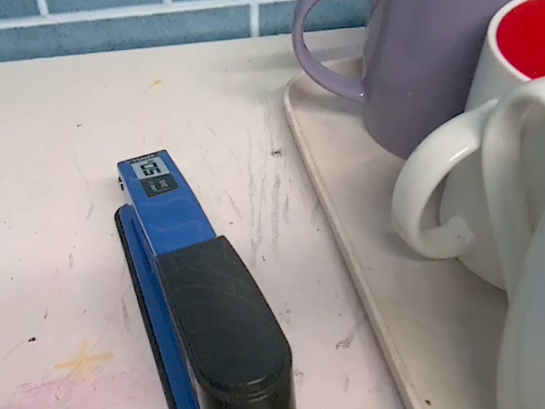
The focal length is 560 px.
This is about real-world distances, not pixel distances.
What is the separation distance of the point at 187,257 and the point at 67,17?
317mm

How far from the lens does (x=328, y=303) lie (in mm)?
236

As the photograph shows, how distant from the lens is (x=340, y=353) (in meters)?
0.218

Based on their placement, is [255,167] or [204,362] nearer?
[204,362]

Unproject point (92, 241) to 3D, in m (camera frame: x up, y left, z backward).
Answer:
(-0.018, 0.090, -0.266)

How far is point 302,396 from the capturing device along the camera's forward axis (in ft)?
0.669

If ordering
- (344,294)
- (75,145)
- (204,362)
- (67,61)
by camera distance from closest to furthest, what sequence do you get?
(204,362) < (344,294) < (75,145) < (67,61)

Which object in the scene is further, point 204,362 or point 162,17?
point 162,17

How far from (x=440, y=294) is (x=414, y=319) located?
0.017m

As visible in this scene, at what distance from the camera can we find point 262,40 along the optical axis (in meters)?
0.404

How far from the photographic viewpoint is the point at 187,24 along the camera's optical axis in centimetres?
44.3

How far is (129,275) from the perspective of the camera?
0.249 meters

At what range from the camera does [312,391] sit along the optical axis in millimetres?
206

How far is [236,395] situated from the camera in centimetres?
14.0

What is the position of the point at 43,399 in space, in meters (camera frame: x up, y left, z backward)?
(-0.071, 0.090, -0.202)

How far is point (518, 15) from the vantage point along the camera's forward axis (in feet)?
0.747

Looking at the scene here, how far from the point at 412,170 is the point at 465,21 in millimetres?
75

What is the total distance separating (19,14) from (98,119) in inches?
5.73

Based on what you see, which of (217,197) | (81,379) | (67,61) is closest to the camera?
(81,379)

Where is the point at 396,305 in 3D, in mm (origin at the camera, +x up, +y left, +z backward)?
(-41, -49, -234)

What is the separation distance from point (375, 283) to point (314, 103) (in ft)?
0.440

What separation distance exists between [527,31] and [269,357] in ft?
0.528

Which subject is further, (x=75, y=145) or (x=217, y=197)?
(x=75, y=145)
